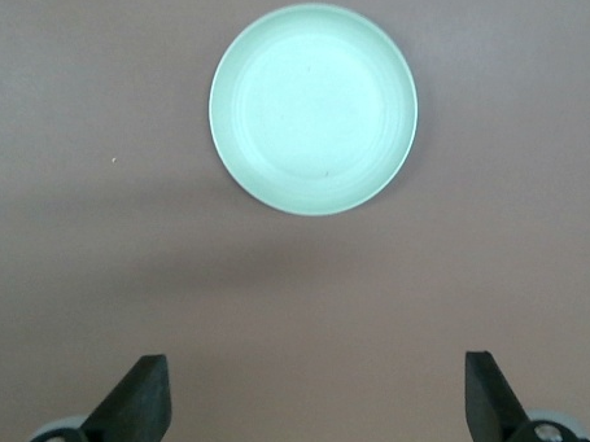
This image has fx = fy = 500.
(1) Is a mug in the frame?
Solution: Nope
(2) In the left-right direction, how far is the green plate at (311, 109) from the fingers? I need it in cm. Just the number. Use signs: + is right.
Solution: -2.9
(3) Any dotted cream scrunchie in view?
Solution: Nope
